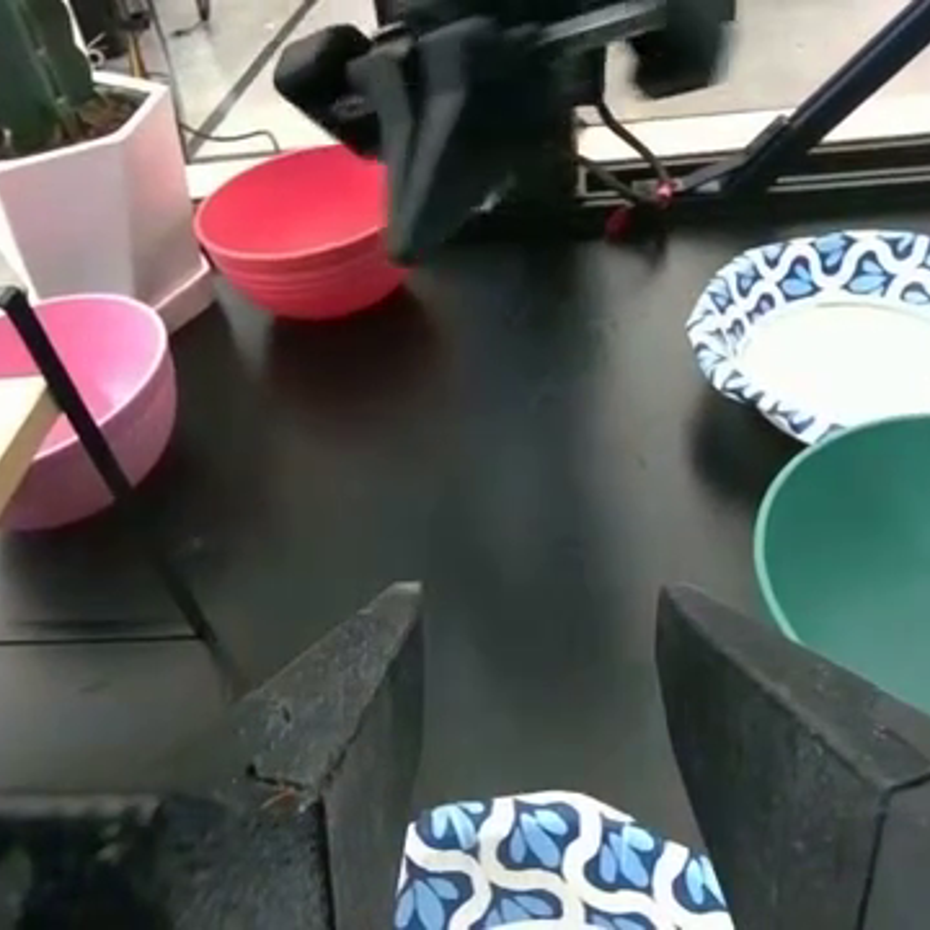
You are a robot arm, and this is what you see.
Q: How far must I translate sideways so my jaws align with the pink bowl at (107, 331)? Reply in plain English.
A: Should be 21.9 cm to the left.
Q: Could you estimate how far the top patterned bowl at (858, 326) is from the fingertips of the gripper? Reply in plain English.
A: 43.8 cm.
